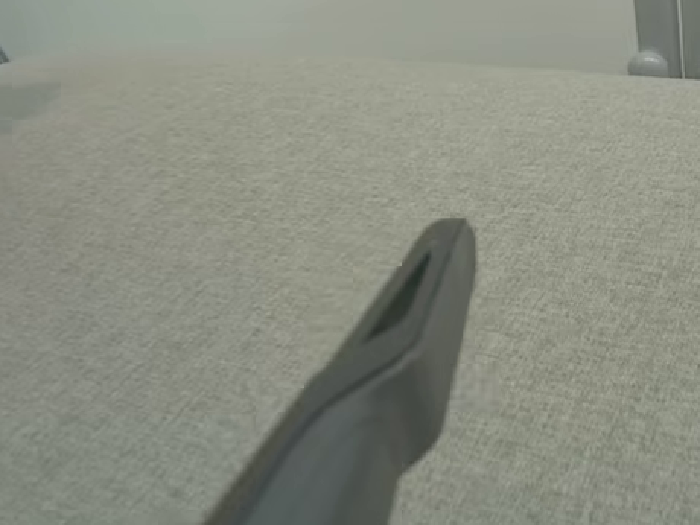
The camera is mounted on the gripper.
> What's the distance between the spot at (5, 361) and the spot at (248, 87)?
(a) 20.6 centimetres
(b) 92.7 centimetres
(c) 9.7 centimetres
(d) 43.7 centimetres
a
> Does the spot at (629, 233) or the spot at (47, 169) sit farther from the camera?
(a) the spot at (47, 169)
(b) the spot at (629, 233)
a
> Of the two, the spot at (232, 428) and the spot at (248, 87), which is closest to the camera?
(a) the spot at (232, 428)
(b) the spot at (248, 87)
a
> What's the distance to the spot at (617, 317) from the camera position?
(a) 20.4 centimetres
(b) 5.1 centimetres
(c) 10.3 centimetres
a
> Next: the spot at (335, 442) or the spot at (5, 361), which is closer to the camera?
(a) the spot at (335, 442)
(b) the spot at (5, 361)
a
